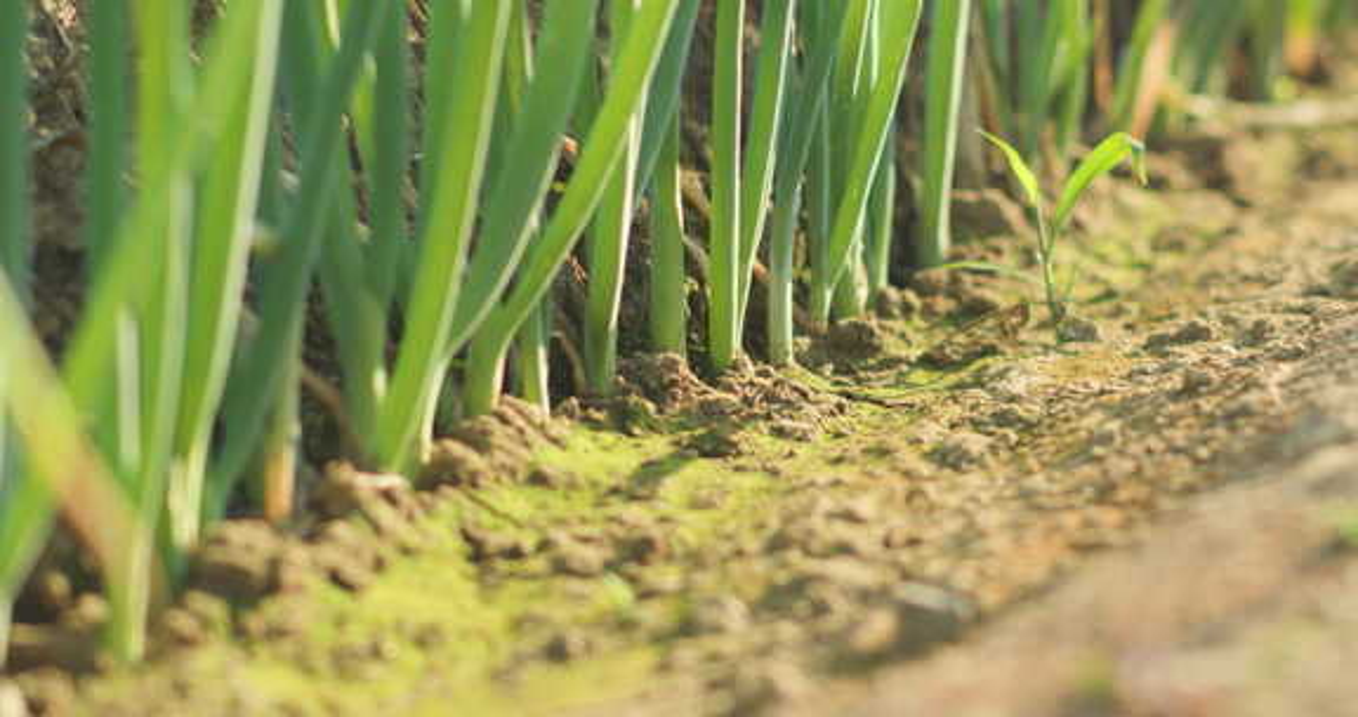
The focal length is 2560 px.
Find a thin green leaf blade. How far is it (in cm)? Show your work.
Pixel: (1097, 170)
Edges: (1052, 218), (1137, 140)
Size in pixels = sqrt((1137 - 1052)**2 + (218 - 140)**2) = 115 px
Actual size ~ 5.9 cm
Depth = focal length * actual size / size in pixels = 2560 * 5.9 / 115 = 131.3 cm
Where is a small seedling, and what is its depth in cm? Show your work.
Pixel: (1066, 204)
Edges: (1052, 331), (1116, 133)
Size in pixels = sqrt((1116 - 1052)**2 + (331 - 133)**2) = 208 px
Actual size ~ 10.7 cm
Depth = focal length * actual size / size in pixels = 2560 * 10.7 / 208 = 131.7 cm
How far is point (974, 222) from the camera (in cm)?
155.0
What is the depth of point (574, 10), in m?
1.105
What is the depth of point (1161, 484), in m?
1.088
